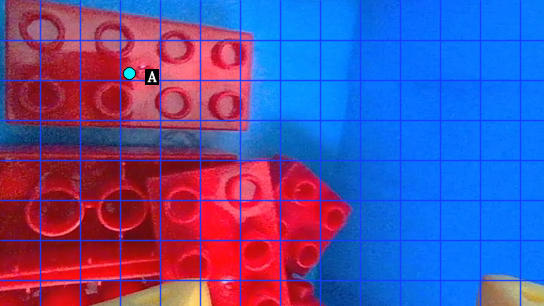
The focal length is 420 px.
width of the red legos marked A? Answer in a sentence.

A grasp on the red legos marked A requires a jaw opening of about 3.1 cm.

